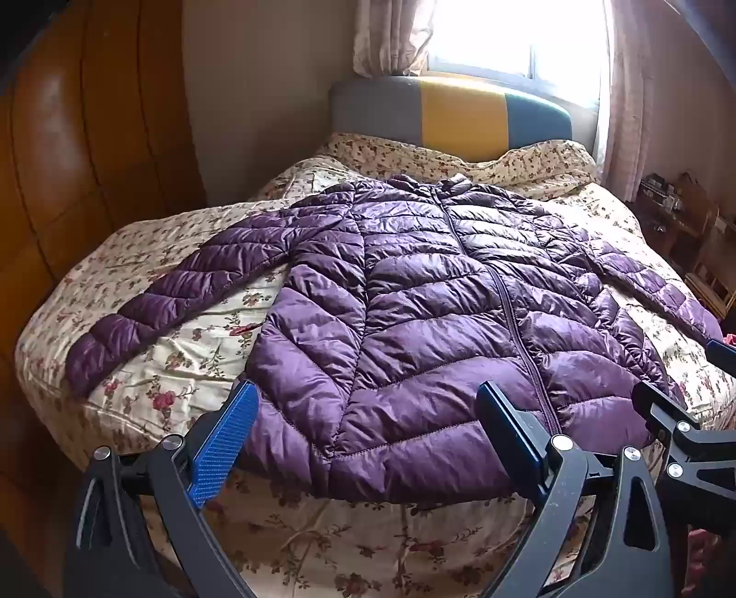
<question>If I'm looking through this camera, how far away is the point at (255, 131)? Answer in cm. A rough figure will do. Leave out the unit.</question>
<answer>129</answer>
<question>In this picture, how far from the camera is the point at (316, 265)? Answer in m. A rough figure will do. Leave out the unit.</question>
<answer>0.31</answer>
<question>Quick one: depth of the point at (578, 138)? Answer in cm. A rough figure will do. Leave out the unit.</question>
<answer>101</answer>
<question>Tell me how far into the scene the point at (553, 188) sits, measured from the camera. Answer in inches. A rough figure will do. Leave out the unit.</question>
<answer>37</answer>
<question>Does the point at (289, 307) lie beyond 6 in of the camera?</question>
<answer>yep</answer>
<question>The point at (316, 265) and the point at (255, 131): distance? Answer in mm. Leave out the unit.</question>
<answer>1479</answer>
